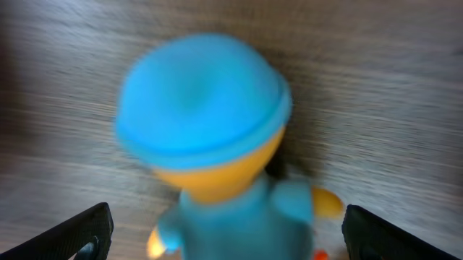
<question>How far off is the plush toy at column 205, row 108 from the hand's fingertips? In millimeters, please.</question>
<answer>Measured from the fingertips, the plush toy at column 205, row 108 is 55 mm away.</answer>
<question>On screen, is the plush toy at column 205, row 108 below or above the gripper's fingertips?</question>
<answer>In the image, the plush toy at column 205, row 108 is above the gripper's fingertips.</answer>
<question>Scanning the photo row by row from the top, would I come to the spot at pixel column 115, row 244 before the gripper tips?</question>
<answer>No.</answer>
